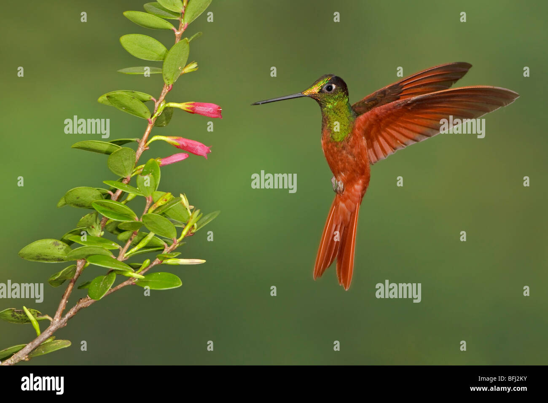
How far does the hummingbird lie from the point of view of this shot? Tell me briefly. Its depth is about 0.464 m.
